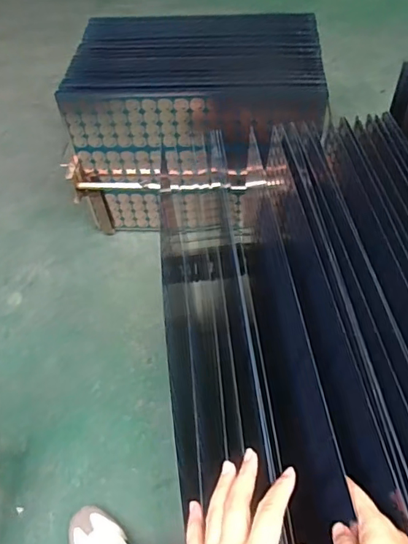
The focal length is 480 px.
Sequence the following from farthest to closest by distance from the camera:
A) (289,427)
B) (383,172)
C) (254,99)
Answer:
1. (254,99)
2. (383,172)
3. (289,427)

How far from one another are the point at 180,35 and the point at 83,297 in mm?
657

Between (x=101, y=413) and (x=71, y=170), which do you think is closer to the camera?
(x=101, y=413)

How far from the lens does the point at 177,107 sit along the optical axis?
980mm

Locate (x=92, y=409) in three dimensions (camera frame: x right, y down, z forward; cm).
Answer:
(-22.8, 28.2, 100.0)

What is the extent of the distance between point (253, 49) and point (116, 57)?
0.301m

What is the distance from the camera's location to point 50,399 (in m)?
1.014

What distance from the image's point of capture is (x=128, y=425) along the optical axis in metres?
0.972

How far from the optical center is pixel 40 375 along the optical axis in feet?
3.427

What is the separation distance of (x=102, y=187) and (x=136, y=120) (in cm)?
21.2

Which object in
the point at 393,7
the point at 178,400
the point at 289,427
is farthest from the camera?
the point at 393,7

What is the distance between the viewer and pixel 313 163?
660 millimetres

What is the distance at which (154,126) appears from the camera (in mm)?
1027

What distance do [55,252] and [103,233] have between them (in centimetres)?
13.0

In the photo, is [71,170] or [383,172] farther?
[71,170]

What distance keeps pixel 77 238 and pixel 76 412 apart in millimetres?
467

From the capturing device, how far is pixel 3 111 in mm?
1654

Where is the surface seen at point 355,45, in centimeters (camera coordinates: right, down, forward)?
(53.3, -79.7, 168.8)

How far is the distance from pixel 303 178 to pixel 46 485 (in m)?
0.717

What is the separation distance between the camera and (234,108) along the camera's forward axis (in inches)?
38.64

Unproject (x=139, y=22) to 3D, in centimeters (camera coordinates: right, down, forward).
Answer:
(-15.5, -60.2, 115.7)

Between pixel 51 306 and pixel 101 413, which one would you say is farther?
pixel 51 306

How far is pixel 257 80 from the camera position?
97.4 centimetres
